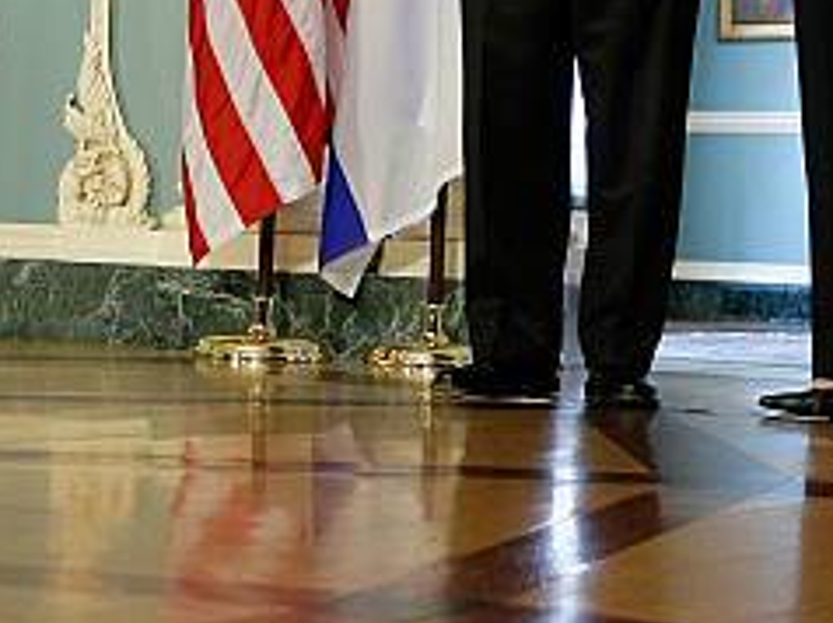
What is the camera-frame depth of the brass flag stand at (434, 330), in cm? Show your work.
Edge pixels: (449, 187), (368, 366)
Real size parallel to the image plane ≈ 39.7 cm
Apparent size = √((449 − 368)² + (366 − 187)²) = 196 px
Focal length ≈ 2400 px
Depth = focal length × real size / apparent size = 2400 × 39.7 / 196 = 486.1 cm
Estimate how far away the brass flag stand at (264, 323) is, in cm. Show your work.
Edge pixels: (267, 217), (267, 369)
Real size parallel to the image plane ≈ 31.3 cm
Apparent size = 369 − 217 = 152 px
Depth = focal length × real size / apparent size = 2400 × 31.3 / 152 = 494.2 cm
